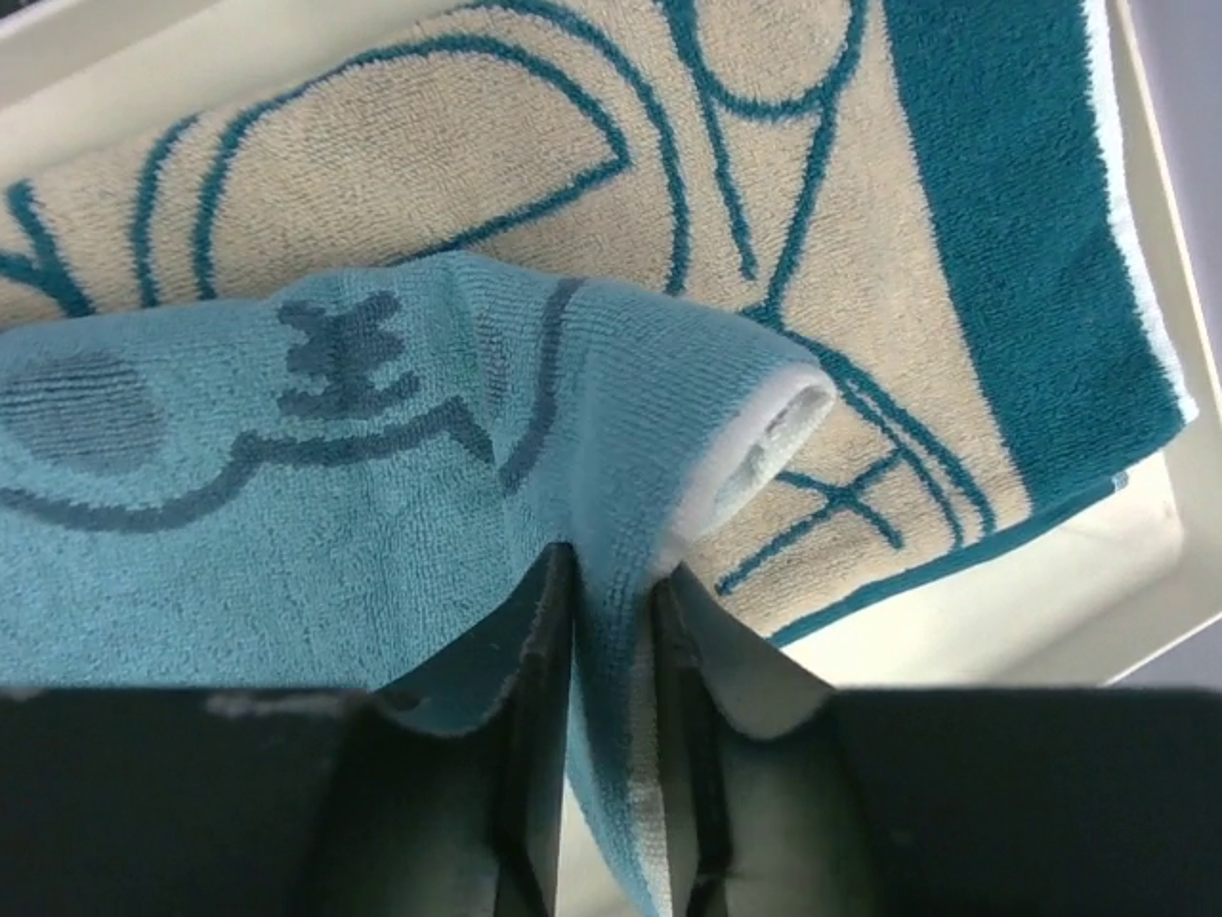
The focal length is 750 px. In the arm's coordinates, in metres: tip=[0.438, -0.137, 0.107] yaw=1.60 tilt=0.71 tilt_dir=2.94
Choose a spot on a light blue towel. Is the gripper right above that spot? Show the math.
Light blue towel: at (291, 488)
Spot straight below the gripper: (609, 564)
Gap right in the image ≈ -0.067 m
Gap up in the image ≈ 0.013 m
Image right, in the arm's axes = (cos(yaw), sin(yaw)) = (cos(1.60), sin(1.60)) = (-0.029, 1.000)
Image up, in the arm's axes = (-sin(yaw), cos(yaw)) = (-1.000, -0.029)
Move = gap right × image right + gap up × image up = -0.067 × (-0.029, 1.000) + 0.013 × (-1.000, -0.029) = (-0.011, -0.067) m
New position = tip + move = (0.438, -0.137) + (-0.011, -0.067) = (0.427, -0.204) m
Length of the move = √((-0.011)² + (-0.067)²) = 0.068 m
Lined up (within 0.02 m)? 0.068 ≥ 0.02, so no
